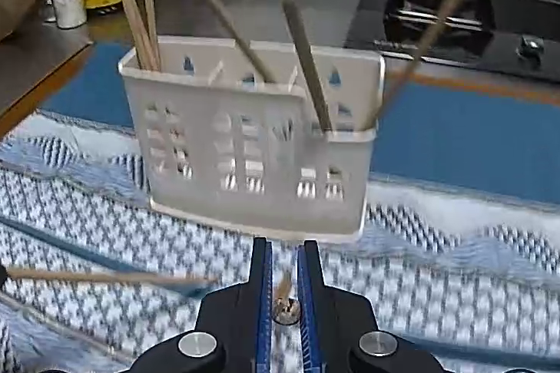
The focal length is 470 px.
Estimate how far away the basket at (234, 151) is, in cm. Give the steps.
True size ≈ 18.7 cm
Opposite edges: (135, 129), (372, 149)
Size in pixels = sqrt((372 - 135)^2 + (149 - 129)^2) = 238 px
Distance from the camera = focal length * true size / size in pixels = 470 * 18.7 / 238 = 36.9 cm
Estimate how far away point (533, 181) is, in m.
0.432
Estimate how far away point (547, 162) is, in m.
0.447
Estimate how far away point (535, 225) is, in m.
0.387
